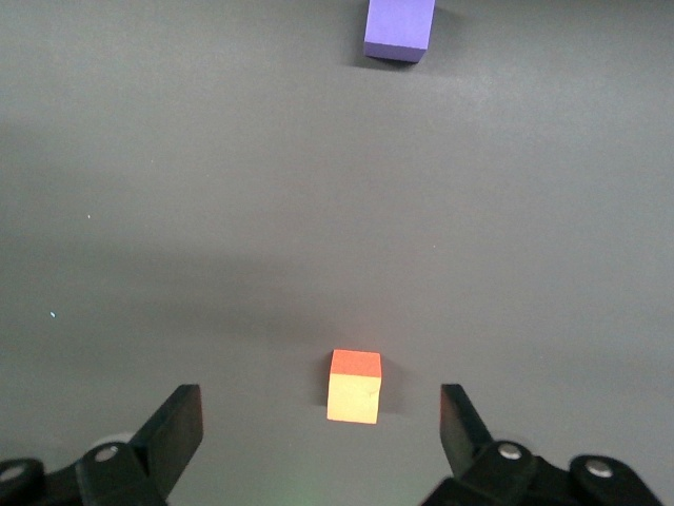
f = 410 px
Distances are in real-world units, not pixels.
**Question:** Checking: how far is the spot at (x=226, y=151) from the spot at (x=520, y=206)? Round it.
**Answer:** Approx. 35 centimeters.

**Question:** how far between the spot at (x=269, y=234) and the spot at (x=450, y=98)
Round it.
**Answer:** Approx. 26 centimeters.

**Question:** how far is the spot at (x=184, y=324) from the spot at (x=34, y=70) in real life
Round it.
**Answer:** Approx. 35 centimeters.

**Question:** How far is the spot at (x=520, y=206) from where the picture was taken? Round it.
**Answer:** Approx. 47 centimeters.

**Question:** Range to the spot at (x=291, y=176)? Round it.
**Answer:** Approx. 48 centimeters.

